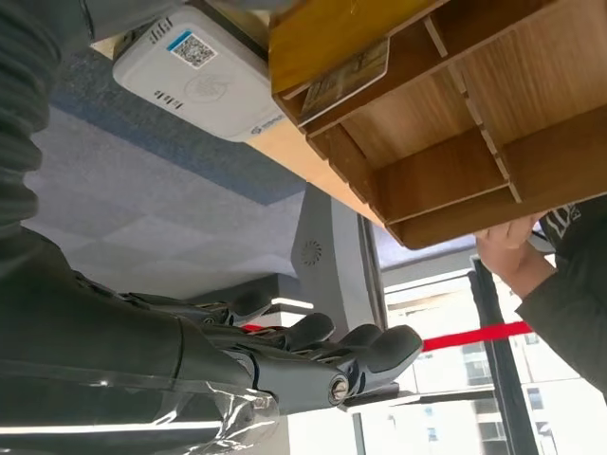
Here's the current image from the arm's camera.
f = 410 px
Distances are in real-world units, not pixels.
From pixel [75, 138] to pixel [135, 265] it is 1.43 m.
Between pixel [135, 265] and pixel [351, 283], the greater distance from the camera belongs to pixel [135, 265].
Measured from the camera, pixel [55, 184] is 1.96 m away.
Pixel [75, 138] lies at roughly 1.68 m from the camera.
